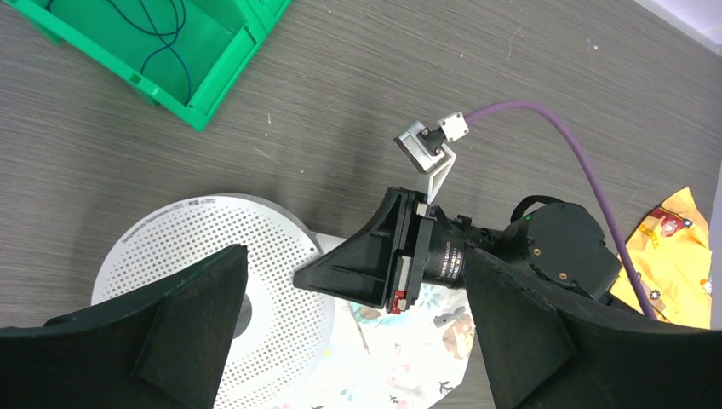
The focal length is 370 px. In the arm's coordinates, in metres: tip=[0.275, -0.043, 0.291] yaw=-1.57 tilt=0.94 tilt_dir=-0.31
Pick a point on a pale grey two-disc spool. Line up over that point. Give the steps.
Pale grey two-disc spool: pixel (199, 225)
Spot straight below the gripper: (273, 226)
Offset right in the picture ≈ -0.063 m
Offset up in the picture ≈ 0.002 m
Picture right, in the arm's axes = (cos(yaw), sin(yaw)) = (cos(-1.57), sin(-1.57)) = (0.001, -1.000)
Picture up, in the arm's axes = (-sin(yaw), cos(yaw)) = (1.000, 0.001)
Move = offset right * picture right + offset up * picture up = -0.063 * (0.001, -1.000) + 0.002 * (1.000, 0.001) = (0.002, 0.063) m
Target = tip + move = (0.275, -0.043) + (0.002, 0.063) = (0.277, 0.020) m
Distance to move = sqrt(0.002^2 + 0.063^2) = 0.063 m
Lined up to begin with (within 0.02 m)? 0.063 >= 0.02, so no
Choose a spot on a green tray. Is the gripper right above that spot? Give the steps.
Green tray: pixel (229, 25)
Spot straight below the gripper: (273, 226)
Offset right in the picture ≈ -0.037 m
Offset up in the picture ≈ 0.204 m
Picture right, in the arm's axes = (cos(yaw), sin(yaw)) = (cos(-1.57), sin(-1.57)) = (0.001, -1.000)
Picture up, in the arm's axes = (-sin(yaw), cos(yaw)) = (1.000, 0.001)
Move = offset right * picture right + offset up * picture up = -0.037 * (0.001, -1.000) + 0.204 * (1.000, 0.001) = (0.204, 0.037) m
Target = tip + move = (0.275, -0.043) + (0.204, 0.037) = (0.479, -0.006) m
Distance to move = sqrt(0.204^2 + 0.037^2) = 0.207 m
Lined up (within 0.02 m)? 0.207 >= 0.02, so no
